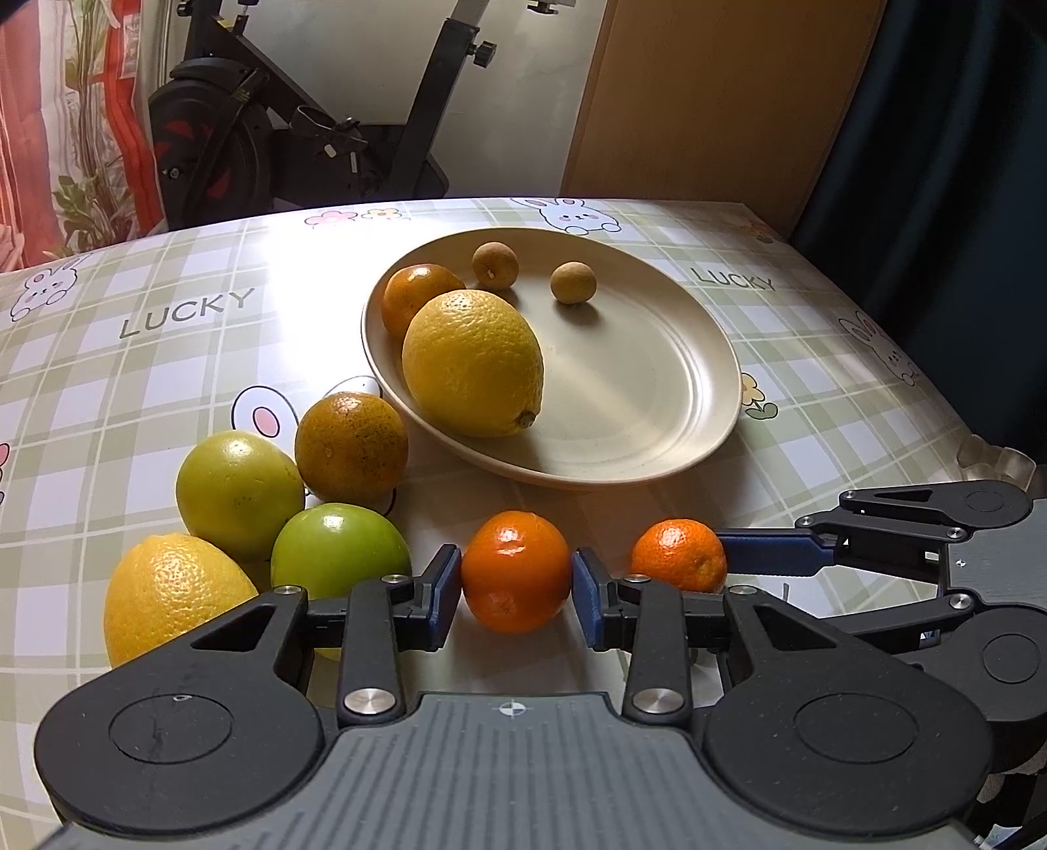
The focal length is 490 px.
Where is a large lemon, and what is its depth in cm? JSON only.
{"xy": [472, 363], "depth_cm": 17.1}
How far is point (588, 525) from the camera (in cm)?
19.3
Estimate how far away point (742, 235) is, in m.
0.432
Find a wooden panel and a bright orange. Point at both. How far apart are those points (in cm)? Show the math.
Wooden panel: pixel (707, 98), depth ~ 42.0 cm
Bright orange: pixel (516, 569), depth ~ 13.4 cm
Difference across the image ~ 47.6 cm
Depth difference = 42.0 - 13.4 = 28.6 cm
Distance = sqrt(difference across the image**2 + depth difference**2) = sqrt(47.6**2 + 28.6**2) = 55.5 cm
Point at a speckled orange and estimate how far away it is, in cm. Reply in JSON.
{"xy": [351, 448], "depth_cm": 15.5}
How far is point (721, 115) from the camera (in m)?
0.432
